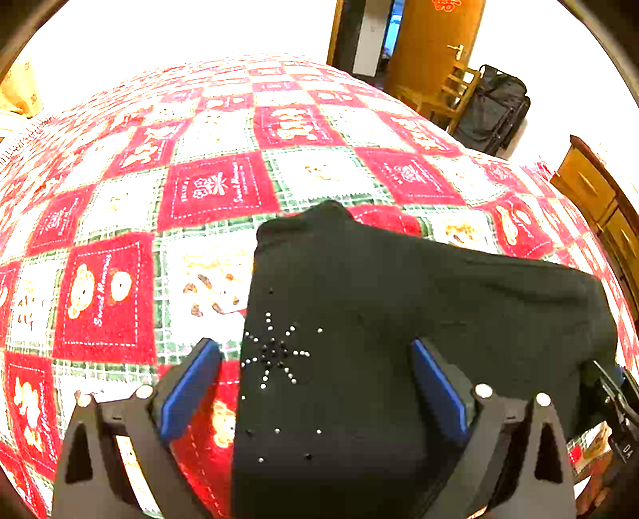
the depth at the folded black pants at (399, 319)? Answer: 10.7cm.
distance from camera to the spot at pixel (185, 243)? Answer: 15.0cm.
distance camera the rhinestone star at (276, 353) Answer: 10.1cm.
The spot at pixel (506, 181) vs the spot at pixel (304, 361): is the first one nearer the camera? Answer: Nope.
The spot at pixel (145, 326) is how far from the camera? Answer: 11.5cm.
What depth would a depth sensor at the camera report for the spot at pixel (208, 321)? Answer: 12.4cm.
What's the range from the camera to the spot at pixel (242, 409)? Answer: 9.0cm.
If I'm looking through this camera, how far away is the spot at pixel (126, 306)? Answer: 11.9cm.
